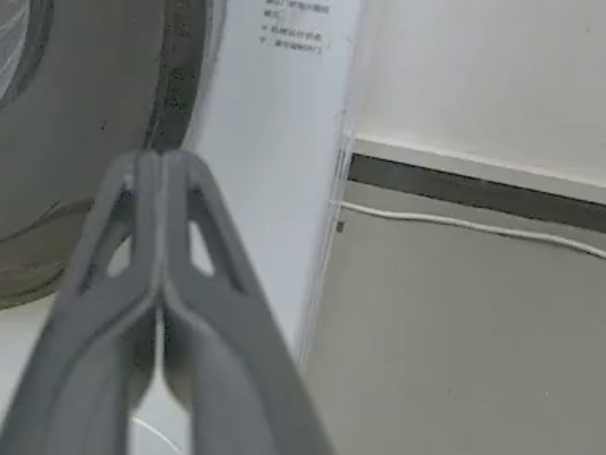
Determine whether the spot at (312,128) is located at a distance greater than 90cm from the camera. nope
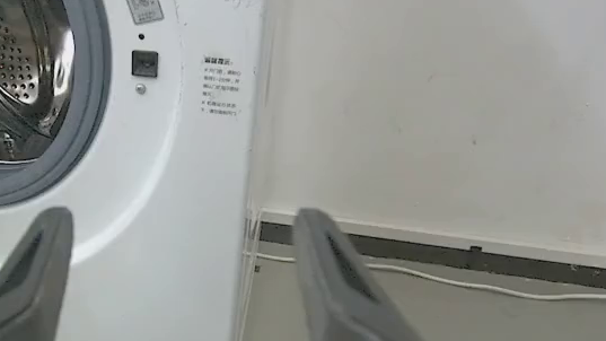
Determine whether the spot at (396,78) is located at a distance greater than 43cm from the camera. yep
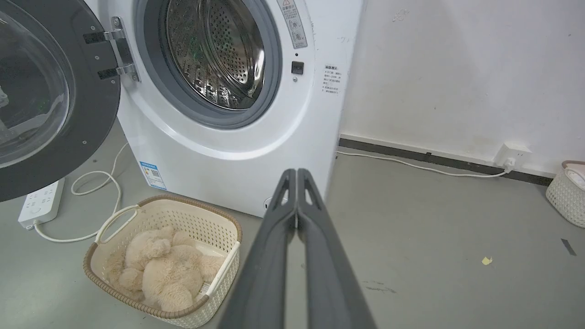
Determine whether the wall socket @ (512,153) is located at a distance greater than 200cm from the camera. nope
